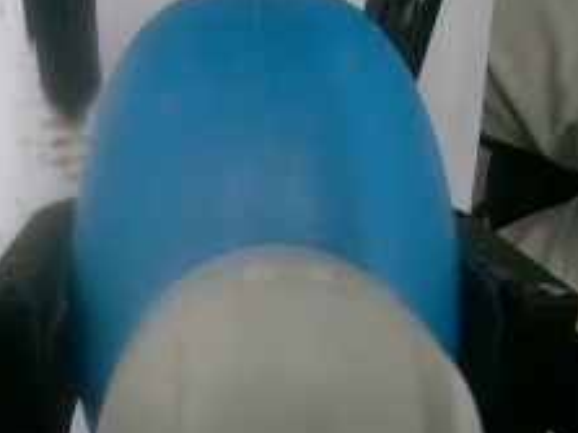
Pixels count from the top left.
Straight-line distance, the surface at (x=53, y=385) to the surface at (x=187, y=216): 1.2 inches.
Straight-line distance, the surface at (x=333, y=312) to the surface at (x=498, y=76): 17.8 inches.
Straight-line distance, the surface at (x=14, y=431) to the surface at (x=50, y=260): 1.0 inches.
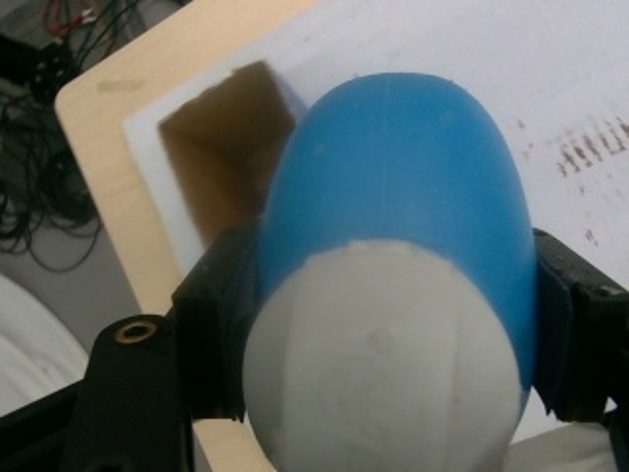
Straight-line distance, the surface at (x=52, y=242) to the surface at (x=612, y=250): 57.6 inches.
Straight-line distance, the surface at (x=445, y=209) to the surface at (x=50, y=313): 61.2 inches.
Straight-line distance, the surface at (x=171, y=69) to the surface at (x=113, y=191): 6.6 inches.
